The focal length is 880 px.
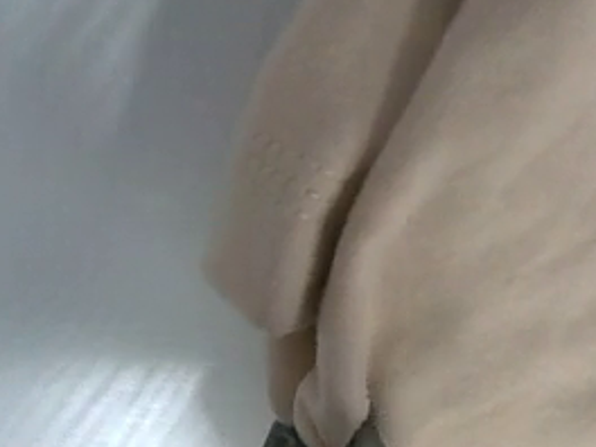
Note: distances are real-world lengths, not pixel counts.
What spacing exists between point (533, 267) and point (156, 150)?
67 millimetres

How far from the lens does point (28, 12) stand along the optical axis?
0.421 ft

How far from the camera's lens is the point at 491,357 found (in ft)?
0.504

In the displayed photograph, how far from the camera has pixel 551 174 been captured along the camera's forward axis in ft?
0.487

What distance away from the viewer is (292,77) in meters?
0.131

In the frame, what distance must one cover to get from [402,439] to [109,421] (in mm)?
52

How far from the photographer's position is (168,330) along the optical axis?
5.98 inches

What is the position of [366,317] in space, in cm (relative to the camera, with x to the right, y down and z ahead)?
(1.1, 1.5, 13.8)

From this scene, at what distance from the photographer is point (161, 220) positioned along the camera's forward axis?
0.145m

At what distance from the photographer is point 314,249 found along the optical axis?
13.3 cm

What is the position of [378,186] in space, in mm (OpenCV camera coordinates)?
(12, -6, 134)

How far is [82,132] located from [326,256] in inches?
1.62

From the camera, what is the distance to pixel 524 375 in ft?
0.519

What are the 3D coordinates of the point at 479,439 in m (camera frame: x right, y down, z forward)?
(0.034, 0.040, 0.157)

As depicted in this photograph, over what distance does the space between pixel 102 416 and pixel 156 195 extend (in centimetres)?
4.1

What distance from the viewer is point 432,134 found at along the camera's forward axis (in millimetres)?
135
